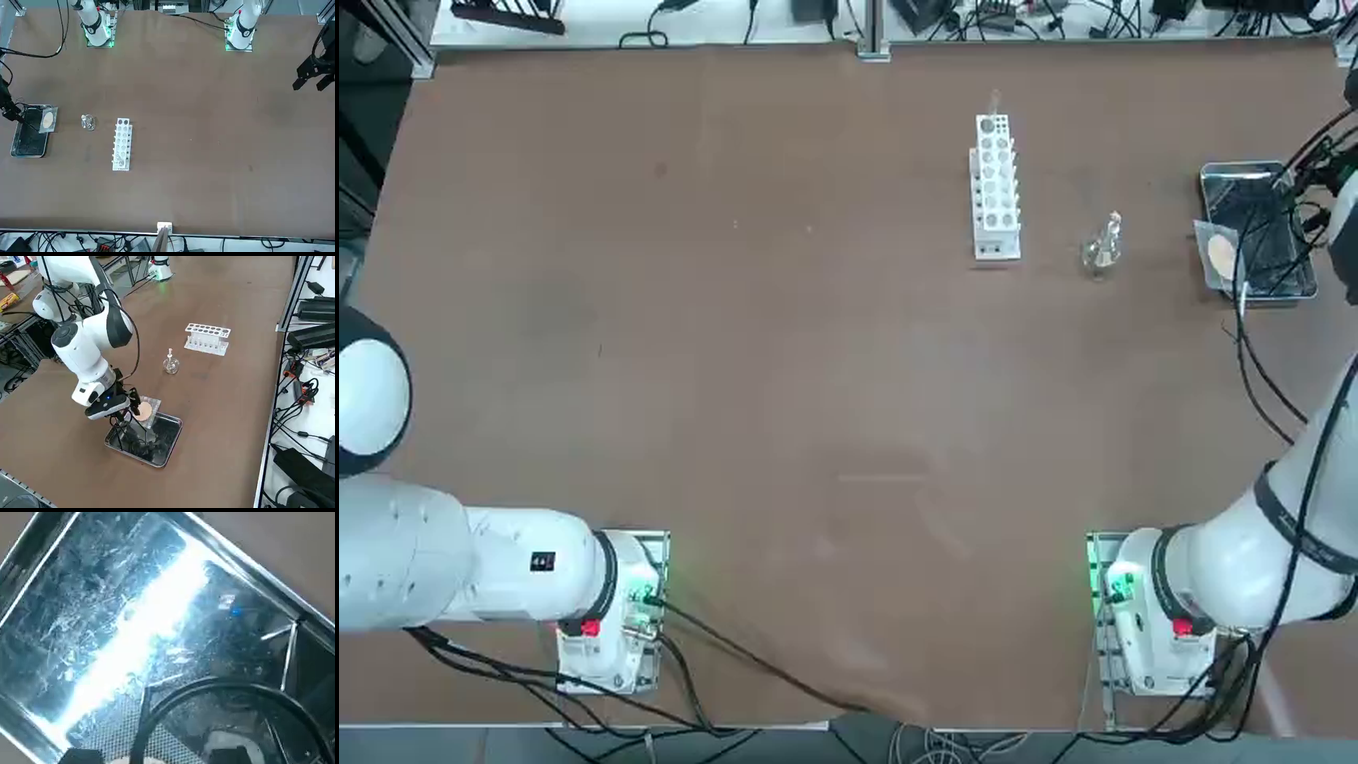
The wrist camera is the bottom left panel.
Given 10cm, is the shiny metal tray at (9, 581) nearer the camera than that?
no
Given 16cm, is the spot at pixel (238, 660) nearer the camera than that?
no
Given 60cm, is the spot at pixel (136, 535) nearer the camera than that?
yes
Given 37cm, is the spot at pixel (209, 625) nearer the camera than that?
yes
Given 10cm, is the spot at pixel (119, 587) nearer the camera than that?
no
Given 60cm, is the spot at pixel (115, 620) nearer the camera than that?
yes
